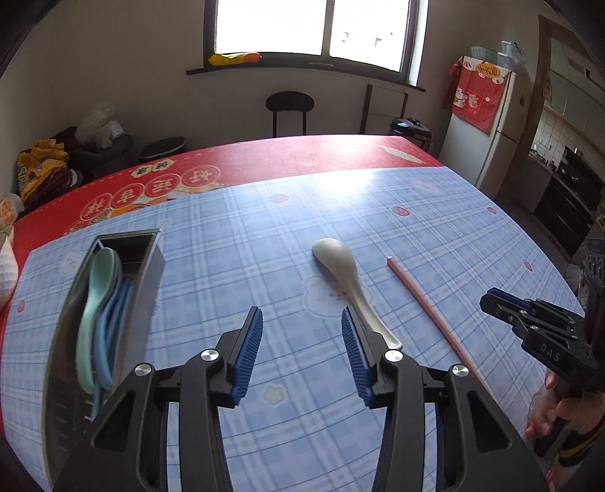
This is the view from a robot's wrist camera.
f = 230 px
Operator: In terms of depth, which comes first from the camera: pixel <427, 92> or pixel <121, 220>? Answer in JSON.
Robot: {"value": "pixel <121, 220>"}
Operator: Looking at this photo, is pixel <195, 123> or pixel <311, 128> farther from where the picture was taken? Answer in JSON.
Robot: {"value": "pixel <311, 128>"}
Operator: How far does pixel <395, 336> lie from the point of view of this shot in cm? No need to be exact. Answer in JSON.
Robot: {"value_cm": 19}
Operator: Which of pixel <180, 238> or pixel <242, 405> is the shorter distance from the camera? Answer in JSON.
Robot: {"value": "pixel <242, 405>"}
